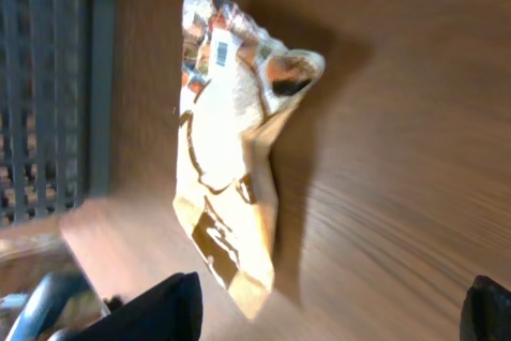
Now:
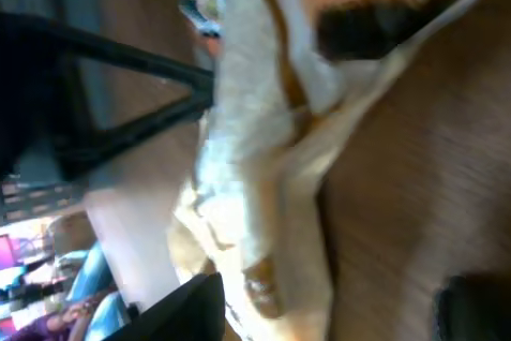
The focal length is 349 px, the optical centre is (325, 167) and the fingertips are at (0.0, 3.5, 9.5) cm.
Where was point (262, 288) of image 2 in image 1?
[246, 188]
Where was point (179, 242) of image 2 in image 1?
[182, 207]
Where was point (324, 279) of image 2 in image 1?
[272, 192]
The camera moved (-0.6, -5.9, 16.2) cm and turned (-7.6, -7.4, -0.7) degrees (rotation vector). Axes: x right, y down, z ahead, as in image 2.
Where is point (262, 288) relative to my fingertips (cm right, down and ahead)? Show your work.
In image 1: (246, 188)
Lens distortion: small
With the camera's turn undone = (246, 188) rotated by (7.6, 7.4, 0.7) degrees = (292, 141)
Shift in y = 141 − 288 = -147 px
Pixels from centre = 141 − 167 = -26 px
Depth = (focal length × move down − pixels from centre × move ahead) ÷ shift = (349 × (-5.9) − (-26) × 16.2) ÷ (-147) = (-2059.1 − (-421.2)) ÷ (-147) = -1637.9 ÷ (-147) = 11.1 cm
Right of the camera = (x − centre x) × depth ÷ focal length = (262 − 325) × 11.1 ÷ 349 = -2.0 cm
Down from the camera = (y − centre y) × depth ÷ focal length = (288 − 167) × 11.1 ÷ 349 = 3.8 cm
From the fingertips = (right, down, depth) − fingertips = (-2.0, 3.8, 11.1) − (0.0, 3.5, 9.5) = (-2.0, 0.3, 1.6) cm
Would the fingertips close on that exact spot? maybe
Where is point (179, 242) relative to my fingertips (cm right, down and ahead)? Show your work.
In image 1: (182, 207)
Lens distortion: small
With the camera's turn undone = (182, 207) rotated by (7.6, 7.4, 0.7) degrees = (233, 158)
Shift in y = 158 − 242 = -84 px
Pixels from centre = 158 − 167 = -9 px
Depth = (focal length × move down − pixels from centre × move ahead) ÷ shift = (349 × (-5.9) − (-9) × 16.2) ÷ (-84) = (-2059.1 − (-145.8)) ÷ (-84) = -1913.3 ÷ (-84) = 22.8 cm
Right of the camera = (x − centre x) × depth ÷ focal length = (179 − 325) × 22.8 ÷ 349 = -9.5 cm
Down from the camera = (y − centre y) × depth ÷ focal length = (242 − 167) × 22.8 ÷ 349 = 4.9 cm
From the fingertips = (right, down, depth) − fingertips = (-9.5, 4.9, 22.8) − (0.0, 3.5, 9.5) = (-9.5, 1.4, 13.3) cm
Would the fingertips close on that exact spot? no
